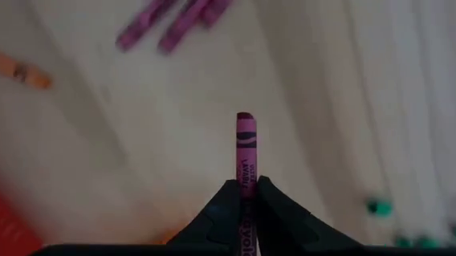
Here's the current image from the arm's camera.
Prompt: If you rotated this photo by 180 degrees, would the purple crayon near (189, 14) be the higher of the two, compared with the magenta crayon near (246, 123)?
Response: no

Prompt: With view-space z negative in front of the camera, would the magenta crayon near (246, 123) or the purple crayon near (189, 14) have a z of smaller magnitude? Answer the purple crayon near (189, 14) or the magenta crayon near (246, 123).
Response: the magenta crayon

